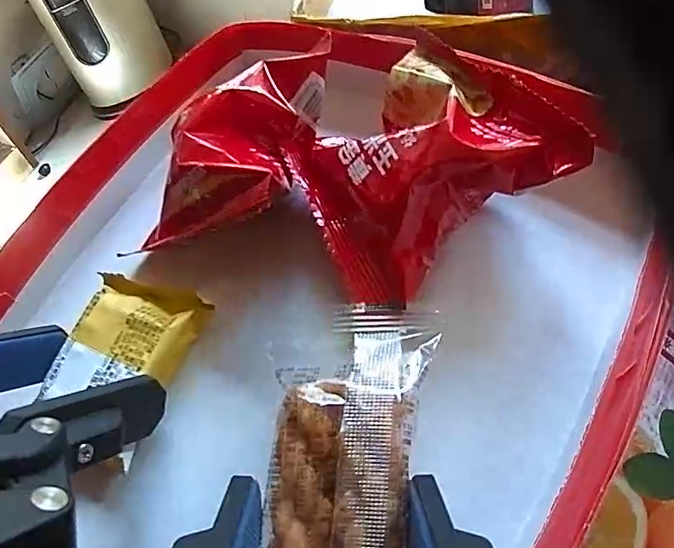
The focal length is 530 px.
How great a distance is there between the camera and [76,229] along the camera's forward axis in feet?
0.644

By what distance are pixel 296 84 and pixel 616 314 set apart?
0.414 ft

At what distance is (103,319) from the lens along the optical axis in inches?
6.16

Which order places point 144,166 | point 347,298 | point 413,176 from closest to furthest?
point 413,176, point 347,298, point 144,166

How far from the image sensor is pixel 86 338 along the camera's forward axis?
153mm

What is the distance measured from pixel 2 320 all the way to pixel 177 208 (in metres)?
0.089

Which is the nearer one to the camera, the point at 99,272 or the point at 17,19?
the point at 99,272

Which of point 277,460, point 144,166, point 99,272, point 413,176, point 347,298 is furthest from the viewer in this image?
point 144,166

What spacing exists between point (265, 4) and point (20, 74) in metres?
0.949

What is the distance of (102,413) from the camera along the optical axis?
0.118 meters

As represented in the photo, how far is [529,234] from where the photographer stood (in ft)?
0.533

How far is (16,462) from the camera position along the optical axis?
0.083 m

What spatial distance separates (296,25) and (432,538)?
0.202 metres

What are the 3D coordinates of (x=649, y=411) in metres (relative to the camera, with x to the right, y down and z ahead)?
(0.100, 0.040, 0.140)

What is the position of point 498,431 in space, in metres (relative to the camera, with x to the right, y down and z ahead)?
(0.044, 0.041, 0.131)

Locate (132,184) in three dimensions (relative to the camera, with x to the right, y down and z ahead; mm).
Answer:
(-87, -41, 212)

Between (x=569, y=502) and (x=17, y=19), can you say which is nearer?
(x=569, y=502)

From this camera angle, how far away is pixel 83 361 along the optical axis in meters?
0.149

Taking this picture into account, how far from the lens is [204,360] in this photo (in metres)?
0.159

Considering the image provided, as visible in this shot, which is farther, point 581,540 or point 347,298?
point 347,298

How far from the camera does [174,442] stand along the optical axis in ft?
0.478

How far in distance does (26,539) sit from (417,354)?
97 mm

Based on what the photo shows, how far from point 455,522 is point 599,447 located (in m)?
0.042
